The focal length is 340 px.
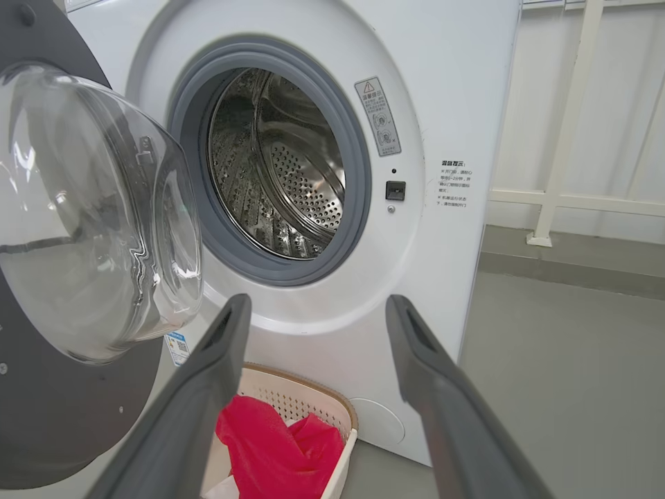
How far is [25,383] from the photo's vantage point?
0.210m

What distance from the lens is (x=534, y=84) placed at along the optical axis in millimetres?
1192

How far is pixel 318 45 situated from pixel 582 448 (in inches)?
30.80

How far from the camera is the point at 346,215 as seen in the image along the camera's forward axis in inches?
17.85

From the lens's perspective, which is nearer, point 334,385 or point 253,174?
point 334,385

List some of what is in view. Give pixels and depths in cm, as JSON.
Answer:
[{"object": "basket", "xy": [307, 385], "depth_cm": 57.5}, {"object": "white railing", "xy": [564, 138], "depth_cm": 111.7}]

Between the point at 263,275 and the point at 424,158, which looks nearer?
the point at 424,158

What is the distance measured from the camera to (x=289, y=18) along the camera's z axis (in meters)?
0.391

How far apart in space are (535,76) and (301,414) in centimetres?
126.8

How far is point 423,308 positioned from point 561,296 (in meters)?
0.863

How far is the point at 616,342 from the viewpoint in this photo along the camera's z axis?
2.866 ft

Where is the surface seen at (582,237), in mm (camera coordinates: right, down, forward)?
(902, -42, 1284)

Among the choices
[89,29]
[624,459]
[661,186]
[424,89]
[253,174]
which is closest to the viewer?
[424,89]

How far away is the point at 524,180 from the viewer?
129.9 cm

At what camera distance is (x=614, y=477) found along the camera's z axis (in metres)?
0.555

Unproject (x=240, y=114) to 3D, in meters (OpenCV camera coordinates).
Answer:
(-0.218, -0.314, 0.799)

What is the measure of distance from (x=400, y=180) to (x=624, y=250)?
3.837ft

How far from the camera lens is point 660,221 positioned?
1.193 meters
